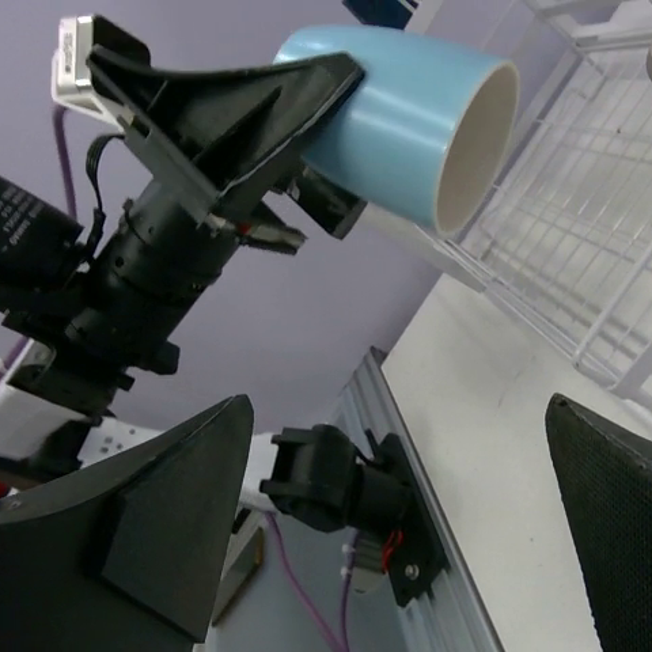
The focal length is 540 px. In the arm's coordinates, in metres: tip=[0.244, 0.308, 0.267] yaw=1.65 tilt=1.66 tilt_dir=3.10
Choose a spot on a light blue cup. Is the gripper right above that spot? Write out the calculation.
Light blue cup: at (414, 143)
Going straight down, the gripper lands: right of the picture
Offset right in the picture ≈ 0.026 m (measured parallel to the ground, though from here the point appears left of the landing spot)
Offset up in the picture ≈ 0.114 m
Picture right, in the arm's axes = (cos(yaw), sin(yaw)) = (cos(1.65), sin(1.65)) = (-0.079, 0.997)
Picture up, in the arm's axes = (-sin(yaw), cos(yaw)) = (-0.997, -0.079)
Move = offset right × picture right + offset up × picture up = 0.026 × (-0.079, 0.997) + 0.114 × (-0.997, -0.079) = (-0.116, 0.017) m
Goal = tip + move = (0.244, 0.308) + (-0.116, 0.017) = (0.128, 0.325) m
Length of the move = √((-0.116)² + 0.017²) = 0.117 m
Lined up (within 0.02 m)? 0.117 ≥ 0.02, so no
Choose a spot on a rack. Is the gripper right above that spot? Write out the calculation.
Rack: at (632, 277)
Going straight down, the gripper lands: right of the picture
Offset right in the picture ≈ 0.038 m (measured parallel to the ground, though from here the point appears left of the landing spot)
Offset up in the picture ≈ 0.105 m
Picture right, in the arm's axes = (cos(yaw), sin(yaw)) = (cos(1.65), sin(1.65)) = (-0.079, 0.997)
Picture up, in the arm's axes = (-sin(yaw), cos(yaw)) = (-0.997, -0.079)
Move = offset right × picture right + offset up × picture up = 0.038 × (-0.079, 0.997) + 0.105 × (-0.997, -0.079) = (-0.108, 0.030) m
Goal = tip + move = (0.244, 0.308) + (-0.108, 0.030) = (0.136, 0.338) m
Length of the move = √((-0.108)² + 0.030²) = 0.112 m
Lined up (within 0.02 m)? 0.112 ≥ 0.02, so no
